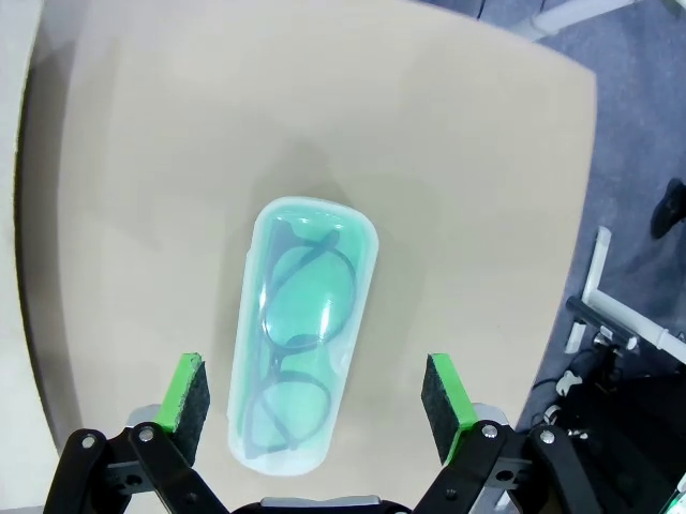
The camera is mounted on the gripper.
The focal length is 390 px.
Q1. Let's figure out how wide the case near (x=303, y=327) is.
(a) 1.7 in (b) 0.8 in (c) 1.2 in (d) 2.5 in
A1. (d)

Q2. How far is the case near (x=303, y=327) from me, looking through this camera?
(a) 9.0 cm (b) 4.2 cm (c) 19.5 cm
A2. (c)

